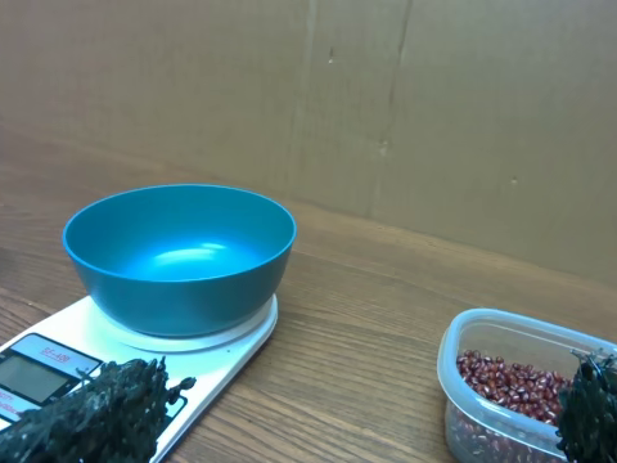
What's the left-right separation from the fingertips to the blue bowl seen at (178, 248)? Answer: Left by 18.5 cm
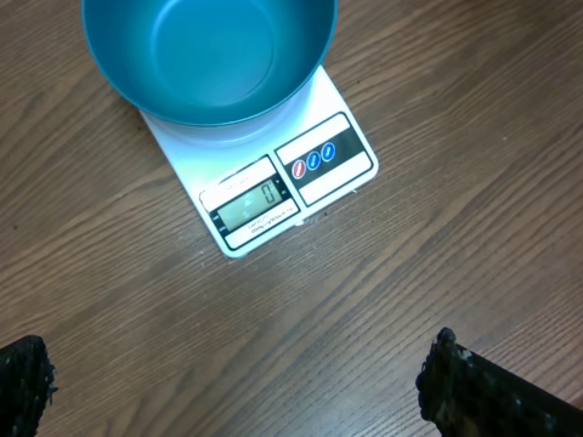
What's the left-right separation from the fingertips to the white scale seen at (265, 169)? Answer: Right by 1.8 cm
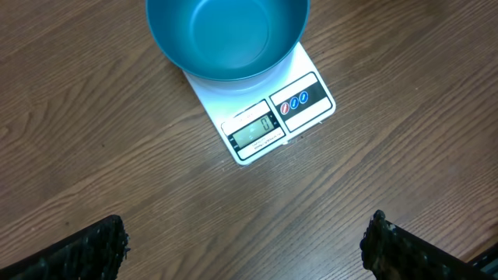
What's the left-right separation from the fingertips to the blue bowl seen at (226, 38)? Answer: Left by 3.0 cm
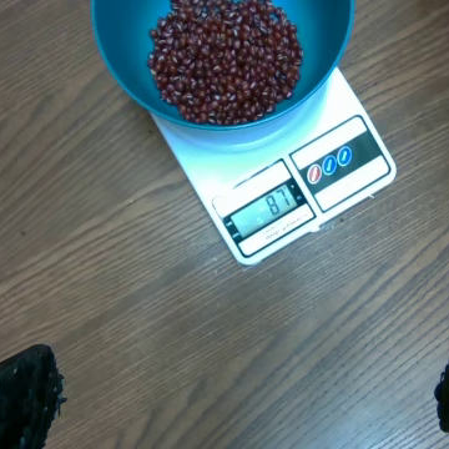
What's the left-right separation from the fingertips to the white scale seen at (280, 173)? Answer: Right by 1.8 cm
